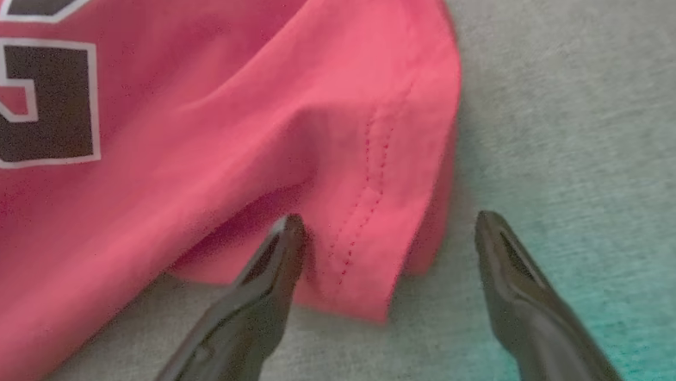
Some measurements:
<question>is the garment at (x=176, y=107) nearer to camera compared to pixel (x=629, y=164)</question>
<answer>no</answer>
<question>What depth does the camera see pixel (x=174, y=53) at? Roughly is fine.</question>
<answer>0.17 m or so.</answer>
<question>What distance separates pixel (x=207, y=79) from the camera? Roughly is fine.</question>
<answer>Roughly 0.17 m.</answer>
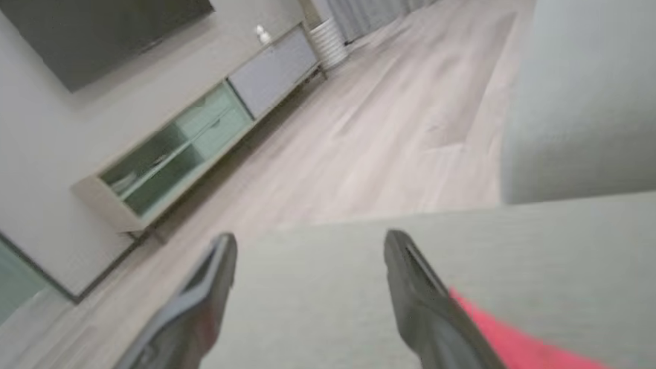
<question>is pixel (x=354, y=285) nearer to camera compared to pixel (x=0, y=115)</question>
<answer>yes</answer>
<question>What depth does the camera see pixel (x=341, y=213) at? Roughly is fine.</question>
<answer>1.23 m or so.</answer>
<question>What distance separates pixel (x=496, y=126) from the camera? Roughly is fine.</question>
<answer>Roughly 1.19 m.</answer>
